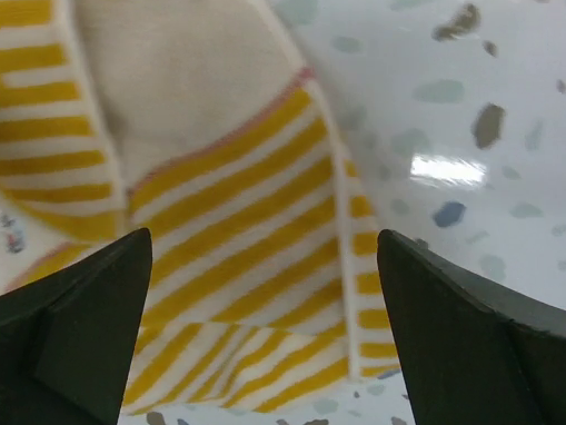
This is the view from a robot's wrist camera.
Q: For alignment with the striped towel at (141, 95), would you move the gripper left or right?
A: Left.
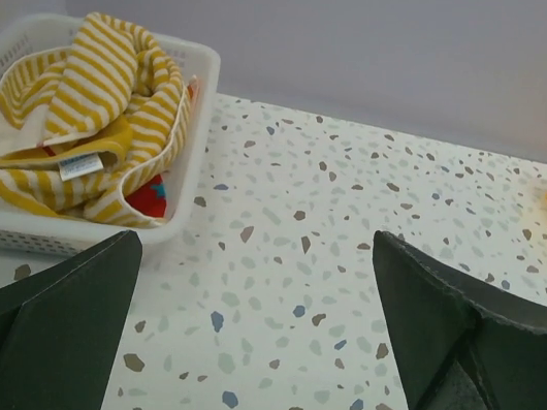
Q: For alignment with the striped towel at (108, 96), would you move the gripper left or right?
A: Left.
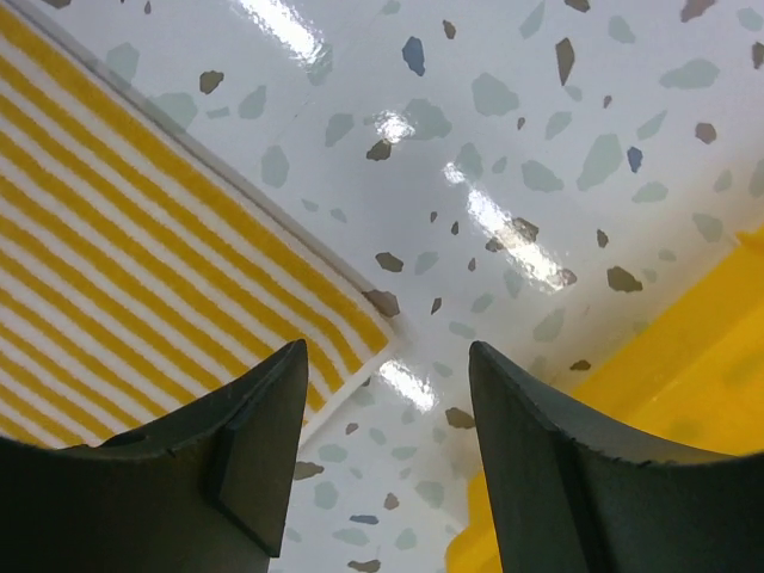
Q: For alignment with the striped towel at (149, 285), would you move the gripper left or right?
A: Left.
